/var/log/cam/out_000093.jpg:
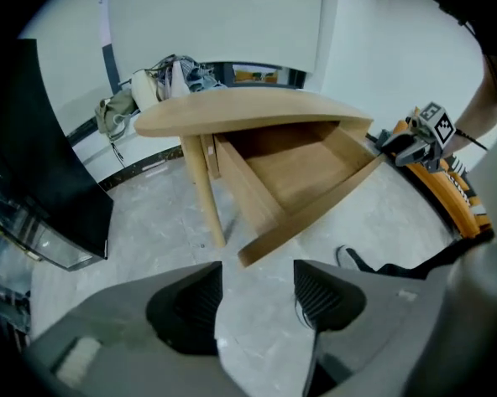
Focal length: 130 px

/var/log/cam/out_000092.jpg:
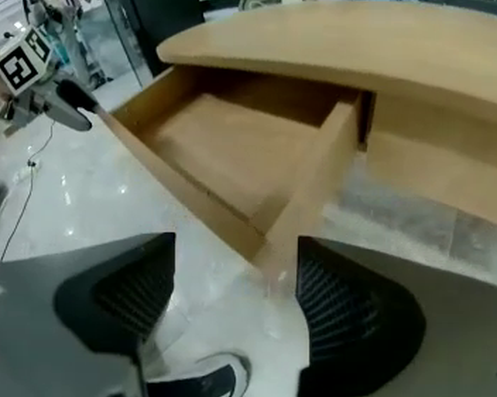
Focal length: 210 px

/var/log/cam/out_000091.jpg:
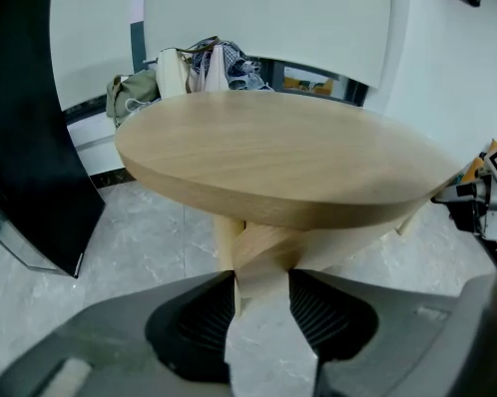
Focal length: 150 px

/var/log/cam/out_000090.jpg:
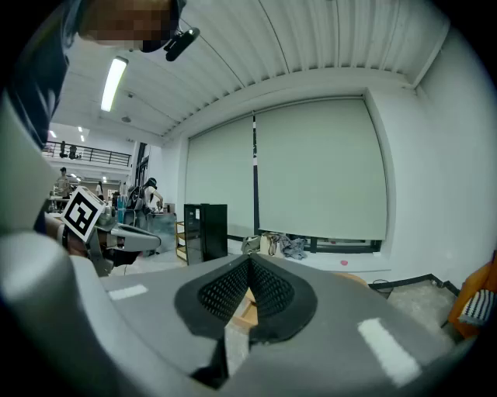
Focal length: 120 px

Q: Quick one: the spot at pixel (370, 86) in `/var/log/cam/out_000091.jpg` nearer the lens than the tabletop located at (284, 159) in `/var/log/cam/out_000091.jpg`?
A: no
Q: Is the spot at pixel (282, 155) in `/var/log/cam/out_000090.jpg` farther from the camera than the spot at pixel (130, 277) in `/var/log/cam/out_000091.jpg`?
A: yes
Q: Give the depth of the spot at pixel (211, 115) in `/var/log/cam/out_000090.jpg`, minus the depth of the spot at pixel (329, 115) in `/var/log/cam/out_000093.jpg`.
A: 156.9 centimetres
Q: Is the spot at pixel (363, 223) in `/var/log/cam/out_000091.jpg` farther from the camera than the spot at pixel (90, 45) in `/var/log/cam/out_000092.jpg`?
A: no
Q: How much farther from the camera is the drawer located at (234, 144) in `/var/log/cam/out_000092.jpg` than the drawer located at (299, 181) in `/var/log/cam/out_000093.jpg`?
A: 3.9 centimetres
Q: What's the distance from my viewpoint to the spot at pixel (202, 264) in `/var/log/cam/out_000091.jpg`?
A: 46.7 centimetres
